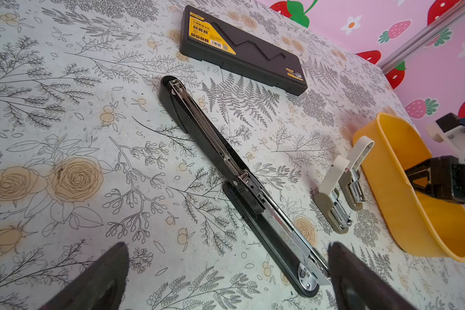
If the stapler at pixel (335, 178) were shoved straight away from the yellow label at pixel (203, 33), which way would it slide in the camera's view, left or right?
right
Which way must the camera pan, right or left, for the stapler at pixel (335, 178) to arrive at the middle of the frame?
right
